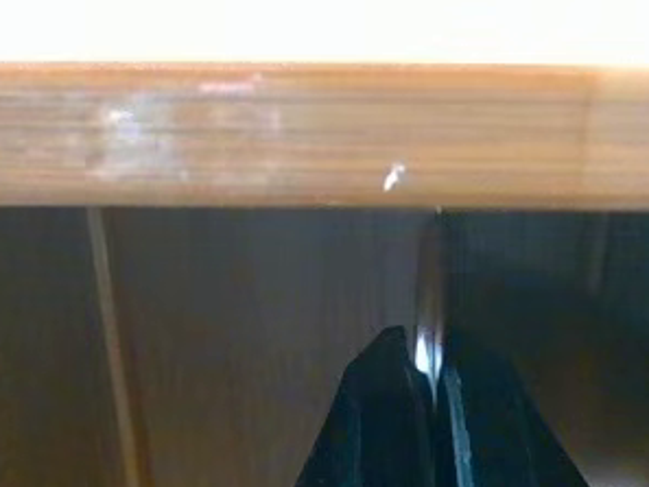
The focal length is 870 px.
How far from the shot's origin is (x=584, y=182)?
0.230ft

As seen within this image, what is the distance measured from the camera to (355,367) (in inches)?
3.64

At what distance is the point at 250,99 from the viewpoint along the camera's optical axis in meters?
0.078

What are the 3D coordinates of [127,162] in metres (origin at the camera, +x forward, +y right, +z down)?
(0.081, -0.018, -0.007)

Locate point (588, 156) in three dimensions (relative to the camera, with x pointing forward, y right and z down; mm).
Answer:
(71, 22, -7)

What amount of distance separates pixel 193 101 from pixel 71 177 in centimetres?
1.4

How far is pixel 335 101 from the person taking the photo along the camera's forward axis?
7.6 centimetres

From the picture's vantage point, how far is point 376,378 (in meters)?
0.089

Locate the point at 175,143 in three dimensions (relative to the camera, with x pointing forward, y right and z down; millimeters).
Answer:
(80, -13, -9)

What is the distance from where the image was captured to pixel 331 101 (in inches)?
3.02

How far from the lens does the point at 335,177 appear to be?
7.7cm

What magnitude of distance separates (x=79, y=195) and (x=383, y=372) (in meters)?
0.035

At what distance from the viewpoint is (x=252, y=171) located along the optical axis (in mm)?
80

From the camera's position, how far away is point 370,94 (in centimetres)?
7.5
